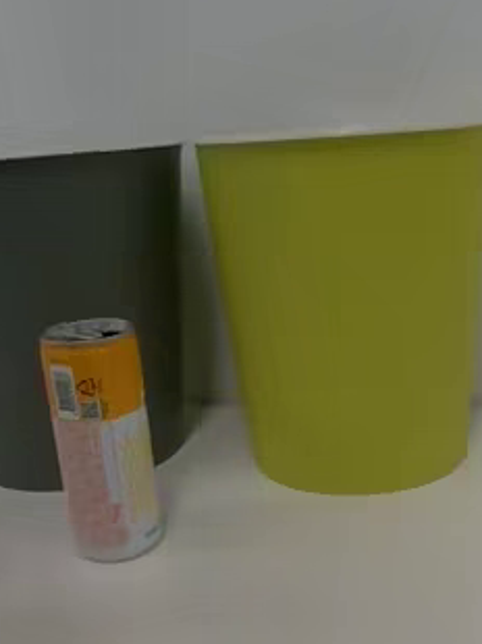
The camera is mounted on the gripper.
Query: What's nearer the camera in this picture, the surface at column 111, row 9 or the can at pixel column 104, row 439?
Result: the can at pixel column 104, row 439
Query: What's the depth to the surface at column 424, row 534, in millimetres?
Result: 472 millimetres
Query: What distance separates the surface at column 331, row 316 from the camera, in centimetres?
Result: 50.1 centimetres
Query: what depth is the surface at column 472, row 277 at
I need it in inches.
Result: 20.9 inches
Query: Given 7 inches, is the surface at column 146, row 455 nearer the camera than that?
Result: no
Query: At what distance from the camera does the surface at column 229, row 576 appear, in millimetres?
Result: 445 millimetres
